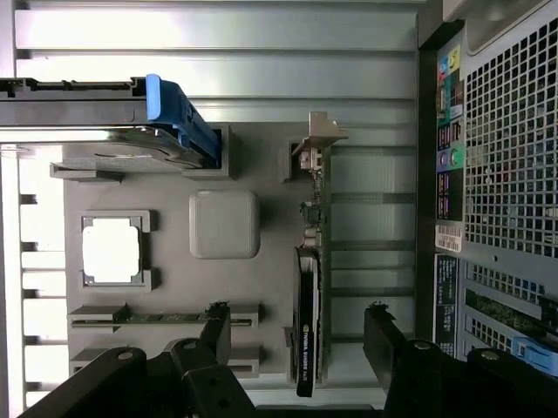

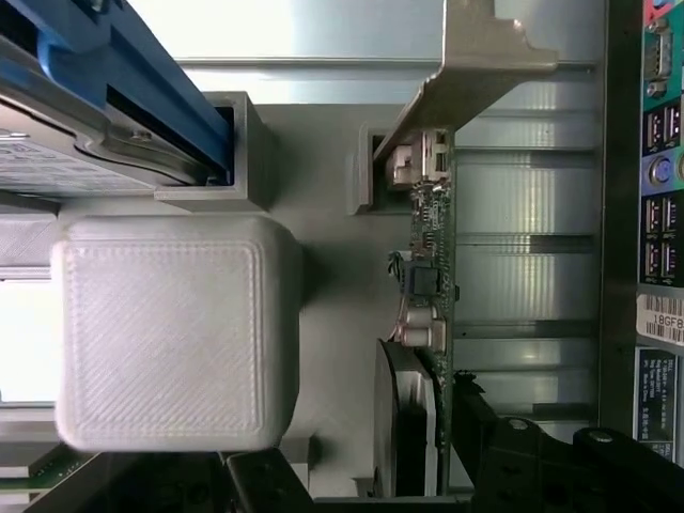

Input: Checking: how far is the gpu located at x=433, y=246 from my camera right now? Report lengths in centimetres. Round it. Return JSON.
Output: {"estimate_cm": 12}
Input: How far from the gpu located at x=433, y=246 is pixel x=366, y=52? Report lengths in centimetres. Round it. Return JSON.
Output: {"estimate_cm": 12}
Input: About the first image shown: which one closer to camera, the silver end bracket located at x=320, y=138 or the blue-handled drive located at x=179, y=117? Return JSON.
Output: {"estimate": "blue-handled drive"}
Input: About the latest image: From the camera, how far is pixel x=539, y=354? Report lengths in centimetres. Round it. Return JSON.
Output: {"estimate_cm": 20}
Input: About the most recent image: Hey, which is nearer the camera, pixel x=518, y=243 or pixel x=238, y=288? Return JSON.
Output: {"estimate": "pixel x=238, y=288"}
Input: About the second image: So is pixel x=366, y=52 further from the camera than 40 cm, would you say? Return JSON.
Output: {"estimate": false}
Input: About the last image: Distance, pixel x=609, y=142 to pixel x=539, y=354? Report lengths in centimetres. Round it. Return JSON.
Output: {"estimate_cm": 10}
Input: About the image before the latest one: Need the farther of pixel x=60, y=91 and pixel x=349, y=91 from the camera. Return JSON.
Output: {"estimate": "pixel x=349, y=91"}
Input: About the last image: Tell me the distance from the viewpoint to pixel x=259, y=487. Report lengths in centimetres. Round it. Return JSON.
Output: {"estimate_cm": 8}
